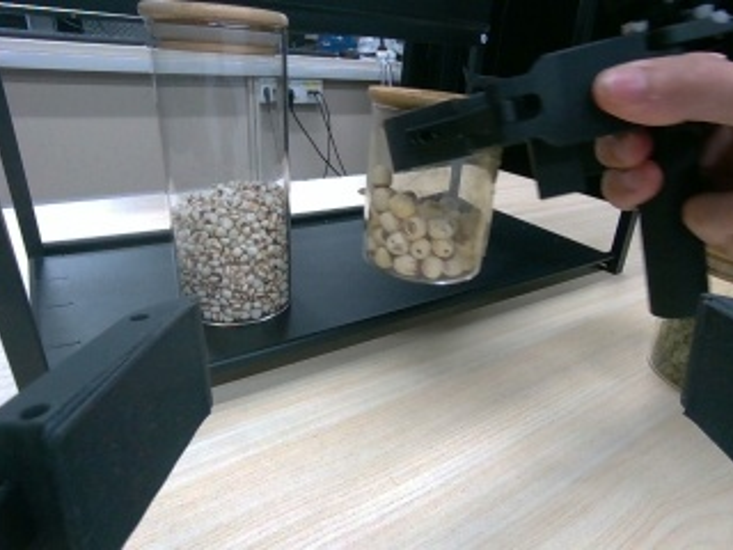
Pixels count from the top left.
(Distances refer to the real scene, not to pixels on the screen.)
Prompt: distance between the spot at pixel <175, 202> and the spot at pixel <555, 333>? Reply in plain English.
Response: Somewhere around 24.0 centimeters.

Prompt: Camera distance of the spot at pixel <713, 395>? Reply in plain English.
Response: Depth: 8.3 centimeters.

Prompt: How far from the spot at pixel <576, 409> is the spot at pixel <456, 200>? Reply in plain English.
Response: 12.2 centimeters or so.

